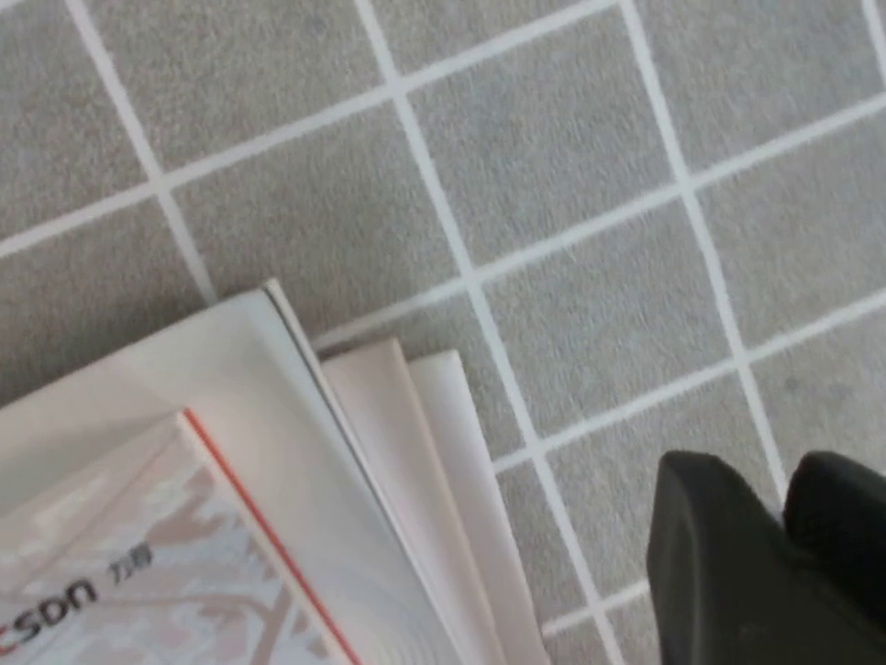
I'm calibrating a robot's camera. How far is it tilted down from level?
approx. 79 deg
